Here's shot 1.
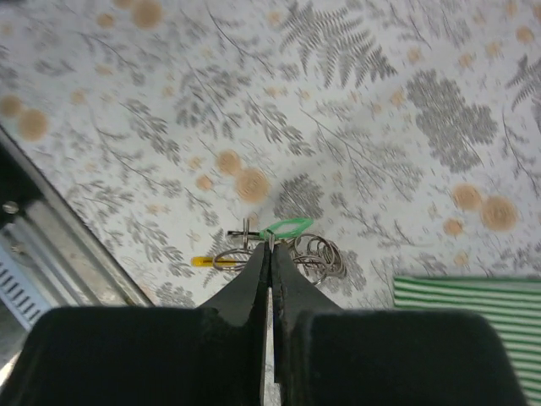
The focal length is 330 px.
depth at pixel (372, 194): 0.39 m
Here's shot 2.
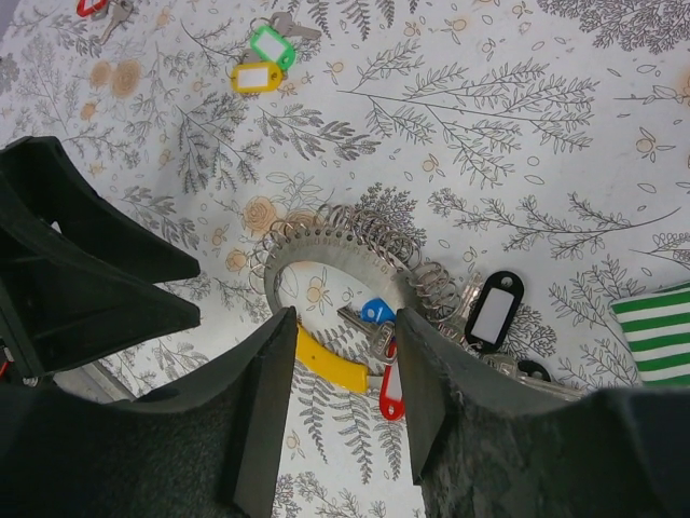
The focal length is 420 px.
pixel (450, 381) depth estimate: 0.08 m
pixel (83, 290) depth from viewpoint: 0.21 m
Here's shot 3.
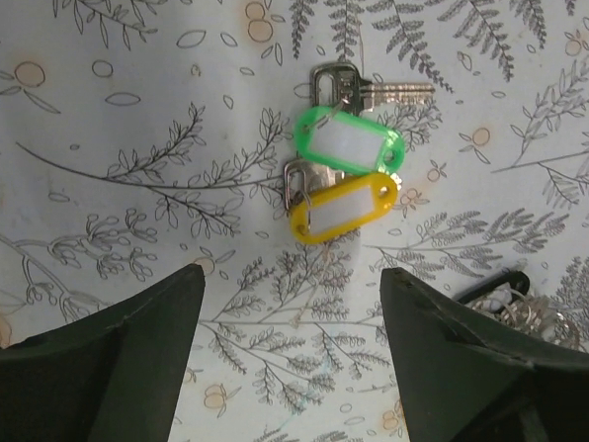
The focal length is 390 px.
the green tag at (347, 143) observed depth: 0.15 m
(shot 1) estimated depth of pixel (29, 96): 0.42 m
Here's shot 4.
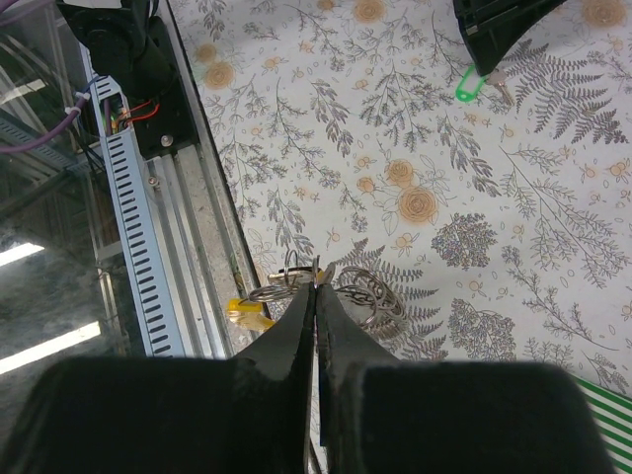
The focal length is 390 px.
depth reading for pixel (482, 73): 0.41 m
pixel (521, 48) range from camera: 0.43 m
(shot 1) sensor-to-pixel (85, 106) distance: 0.41 m
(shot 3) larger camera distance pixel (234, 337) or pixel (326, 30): Pixel (234, 337)
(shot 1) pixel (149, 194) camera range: 0.40 m
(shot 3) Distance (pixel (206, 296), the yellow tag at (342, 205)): 0.07 m
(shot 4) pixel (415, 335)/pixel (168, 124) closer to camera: Pixel (415, 335)
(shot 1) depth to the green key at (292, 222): 0.39 m
